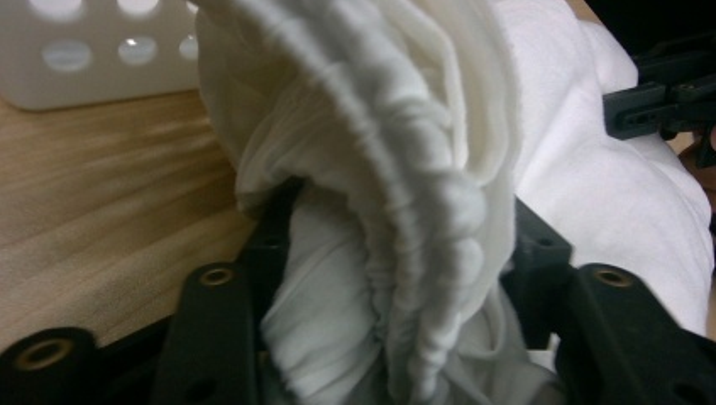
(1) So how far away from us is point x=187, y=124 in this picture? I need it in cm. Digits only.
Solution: 11.4
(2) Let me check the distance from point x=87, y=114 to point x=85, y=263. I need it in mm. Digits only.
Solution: 42
